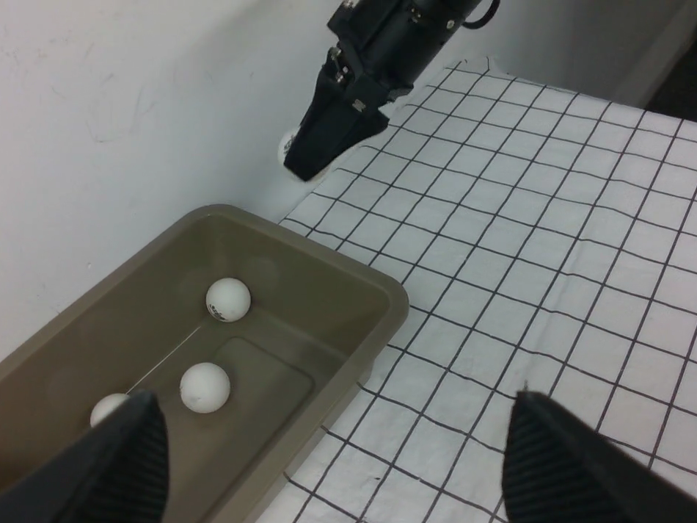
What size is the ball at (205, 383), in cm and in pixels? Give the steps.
Real span ≈ 3.9 cm
Edge pixels: (205, 363), (205, 413)
Apparent span = 413 - 363 = 50 px
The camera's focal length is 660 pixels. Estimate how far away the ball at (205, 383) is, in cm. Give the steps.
Distance from the camera = focal length * real span / apparent span = 660 * 3.9 / 50 = 51.5 cm
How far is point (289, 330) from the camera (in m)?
0.597
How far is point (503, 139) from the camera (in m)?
0.766
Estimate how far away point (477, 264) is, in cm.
63.5
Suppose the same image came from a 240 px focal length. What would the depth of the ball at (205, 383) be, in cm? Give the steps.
Distance from the camera = focal length * real span / apparent span = 240 * 3.9 / 50 = 18.7 cm
